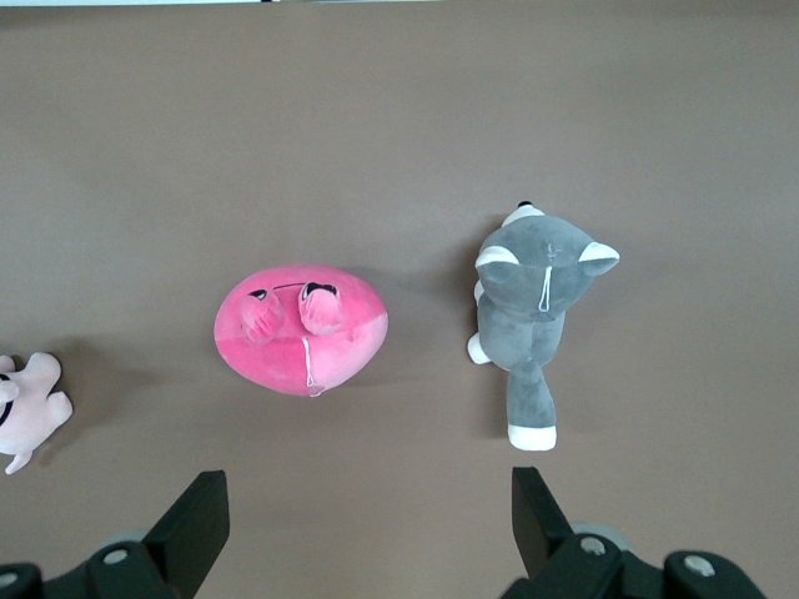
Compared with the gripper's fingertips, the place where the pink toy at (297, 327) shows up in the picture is higher.
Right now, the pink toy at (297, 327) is 32.1 centimeters from the gripper tips.
